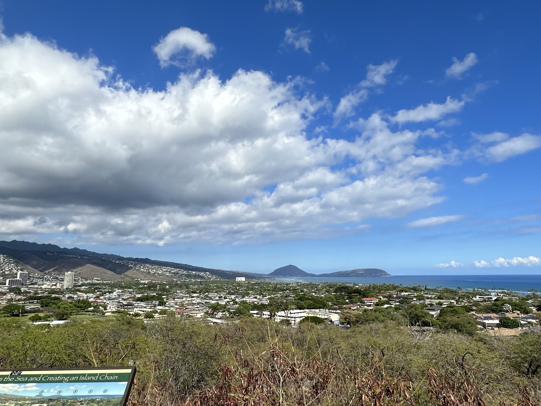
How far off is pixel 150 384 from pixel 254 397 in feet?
5.43

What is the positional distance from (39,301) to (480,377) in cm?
6327

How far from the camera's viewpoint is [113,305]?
62.3 meters

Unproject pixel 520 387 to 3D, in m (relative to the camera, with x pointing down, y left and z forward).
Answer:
(5.20, -6.91, 12.27)

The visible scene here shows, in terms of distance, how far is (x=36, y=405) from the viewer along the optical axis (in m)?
2.23

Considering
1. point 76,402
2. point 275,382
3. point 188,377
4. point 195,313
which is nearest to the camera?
point 76,402

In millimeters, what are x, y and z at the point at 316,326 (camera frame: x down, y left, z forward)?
(10596, -3785, 36296)

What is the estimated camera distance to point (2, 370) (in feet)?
8.22

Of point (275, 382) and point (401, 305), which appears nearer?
point (275, 382)

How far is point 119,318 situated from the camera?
37.0 meters

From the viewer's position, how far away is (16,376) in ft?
8.04

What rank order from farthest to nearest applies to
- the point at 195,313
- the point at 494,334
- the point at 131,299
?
the point at 131,299
the point at 195,313
the point at 494,334

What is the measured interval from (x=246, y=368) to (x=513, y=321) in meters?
46.8

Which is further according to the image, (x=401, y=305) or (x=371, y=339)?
(x=401, y=305)

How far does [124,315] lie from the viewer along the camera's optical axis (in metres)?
39.2

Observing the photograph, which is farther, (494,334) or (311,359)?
(494,334)

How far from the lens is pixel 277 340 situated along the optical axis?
21.5 ft

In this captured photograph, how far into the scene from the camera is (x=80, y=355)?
78.2ft

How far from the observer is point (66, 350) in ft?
78.9

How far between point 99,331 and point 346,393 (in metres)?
25.8

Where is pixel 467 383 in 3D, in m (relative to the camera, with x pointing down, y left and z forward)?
(2.40, -2.56, 5.74)

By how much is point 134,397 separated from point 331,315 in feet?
156

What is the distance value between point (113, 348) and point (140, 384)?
60.0 ft
